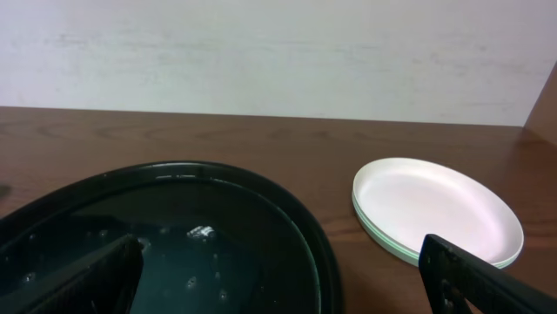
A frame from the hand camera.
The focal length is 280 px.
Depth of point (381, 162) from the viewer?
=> 41.1 centimeters or so.
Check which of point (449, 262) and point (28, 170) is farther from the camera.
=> Point (28, 170) is further.
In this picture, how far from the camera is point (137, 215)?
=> About 33.7 centimeters.
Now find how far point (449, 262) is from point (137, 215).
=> approx 34.1 centimeters
